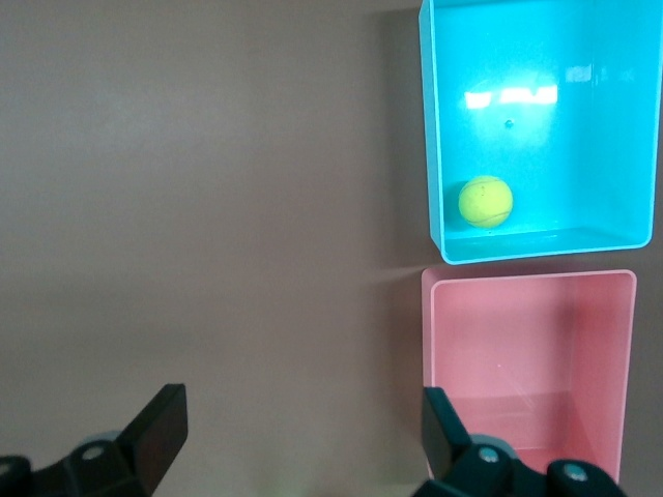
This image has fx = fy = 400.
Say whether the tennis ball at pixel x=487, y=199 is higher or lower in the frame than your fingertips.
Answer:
Higher.
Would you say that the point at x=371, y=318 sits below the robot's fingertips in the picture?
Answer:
No.
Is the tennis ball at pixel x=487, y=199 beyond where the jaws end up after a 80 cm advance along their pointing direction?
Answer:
No.
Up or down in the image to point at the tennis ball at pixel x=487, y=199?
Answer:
up
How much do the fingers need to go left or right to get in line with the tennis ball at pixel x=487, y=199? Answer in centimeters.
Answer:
right 20.2
